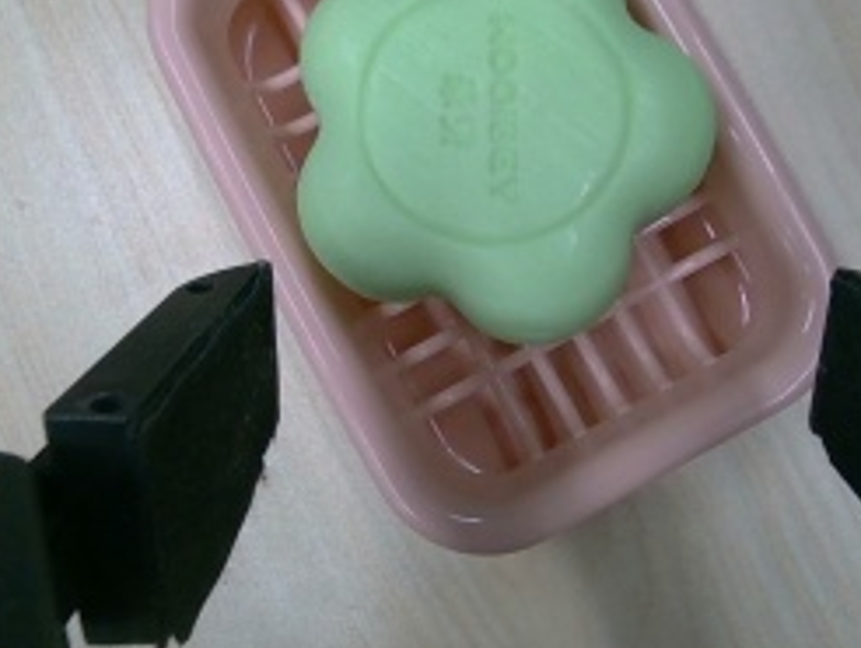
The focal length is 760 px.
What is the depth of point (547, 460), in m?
0.130
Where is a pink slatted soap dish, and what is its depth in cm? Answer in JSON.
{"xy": [239, 166], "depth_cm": 12.7}
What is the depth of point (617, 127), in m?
0.107
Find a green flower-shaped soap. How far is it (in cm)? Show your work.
Location: (502, 148)
Endpoints: (327, 266), (632, 19)
Size in the image = sqrt((632 - 327)^2 + (266 - 19)^2) = 392 px
Actual size ≈ 5.7 cm
Distance from the camera = focal length * actual size / size in the image = 760 * 5.7 / 392 = 11.1 cm
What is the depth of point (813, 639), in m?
0.151
